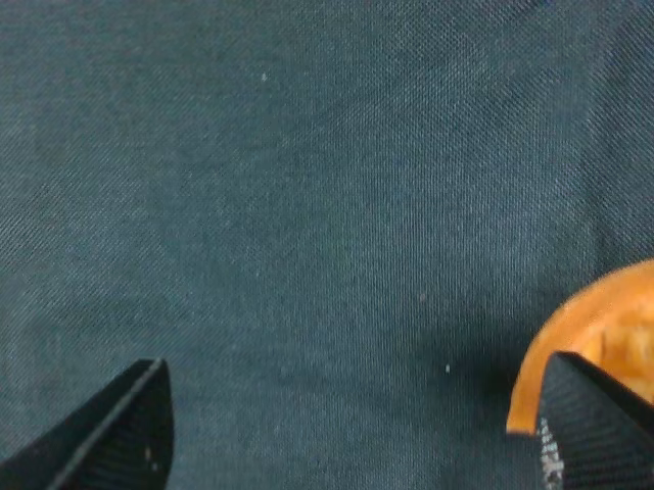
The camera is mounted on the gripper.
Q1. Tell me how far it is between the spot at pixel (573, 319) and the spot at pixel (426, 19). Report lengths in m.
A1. 0.148 m or so.

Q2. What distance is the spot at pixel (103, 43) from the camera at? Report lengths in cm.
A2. 30.0 cm, roughly.

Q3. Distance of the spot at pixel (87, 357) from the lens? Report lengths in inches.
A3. Estimated at 12.7 in.

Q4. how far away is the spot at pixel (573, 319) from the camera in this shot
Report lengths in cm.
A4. I'd estimate 26.7 cm.

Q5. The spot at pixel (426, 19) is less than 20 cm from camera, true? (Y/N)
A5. N

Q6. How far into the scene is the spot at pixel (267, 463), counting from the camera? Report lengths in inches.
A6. I'd say 12.6 in.

